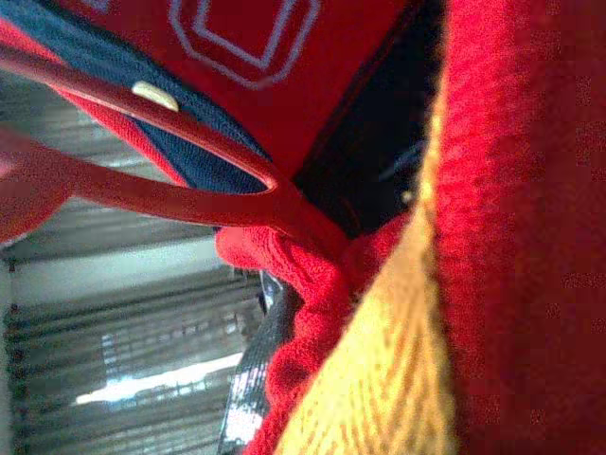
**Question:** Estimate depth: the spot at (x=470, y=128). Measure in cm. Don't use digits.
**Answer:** Six centimetres

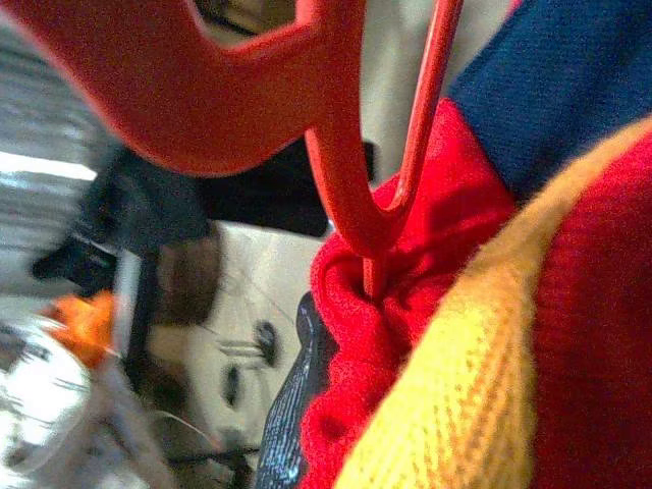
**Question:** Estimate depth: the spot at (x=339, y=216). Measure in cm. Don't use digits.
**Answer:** Six centimetres

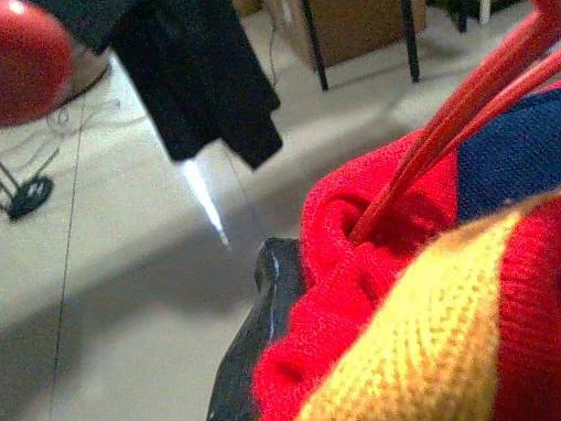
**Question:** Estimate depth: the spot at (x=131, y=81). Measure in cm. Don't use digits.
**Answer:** Fifty-four centimetres

